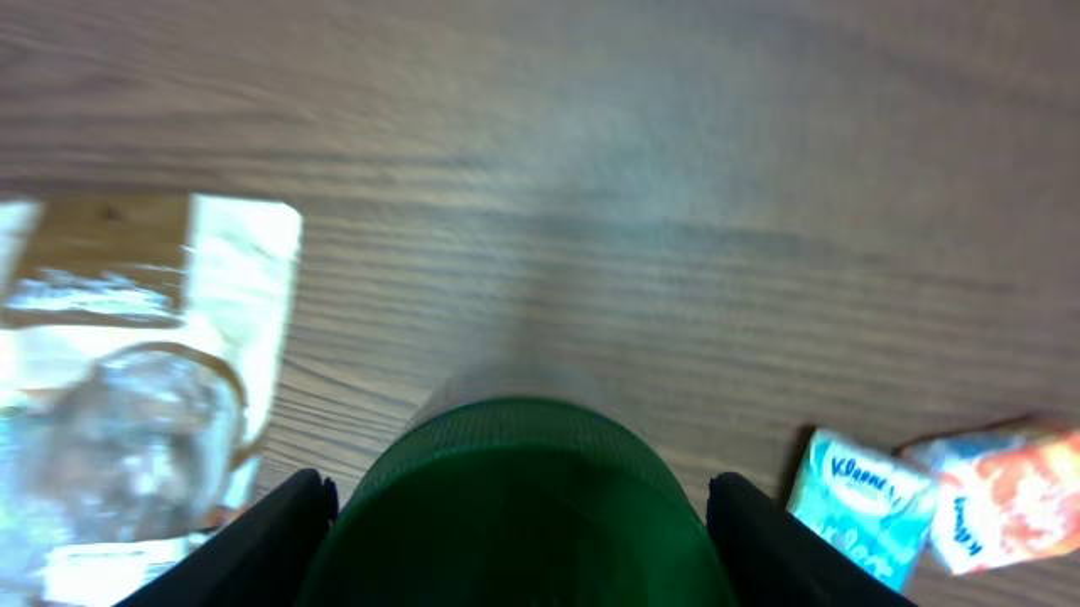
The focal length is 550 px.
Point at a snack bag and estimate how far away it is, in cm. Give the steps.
Pixel: (1006, 466)
Opposite edges: (987, 428), (1012, 562)
Apparent size = sqrt((1012 - 987)^2 + (562 - 428)^2) = 136 px
Real size ≈ 5.9 cm
Distance = focal length * real size / apparent size = 550 * 5.9 / 136 = 23.9 cm
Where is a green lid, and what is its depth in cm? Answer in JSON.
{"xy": [518, 506], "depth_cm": 7.2}
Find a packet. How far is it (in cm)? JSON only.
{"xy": [864, 498], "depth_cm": 24.0}
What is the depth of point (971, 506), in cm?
24.7
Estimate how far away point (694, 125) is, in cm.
25.9
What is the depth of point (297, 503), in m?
0.080
